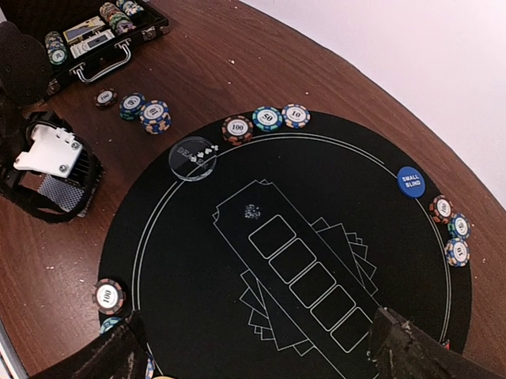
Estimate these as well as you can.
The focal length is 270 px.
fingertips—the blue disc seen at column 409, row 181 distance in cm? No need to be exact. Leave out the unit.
33
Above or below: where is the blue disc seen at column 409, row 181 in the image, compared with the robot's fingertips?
above
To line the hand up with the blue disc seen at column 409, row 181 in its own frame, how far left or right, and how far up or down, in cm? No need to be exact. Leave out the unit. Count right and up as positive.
22, -4
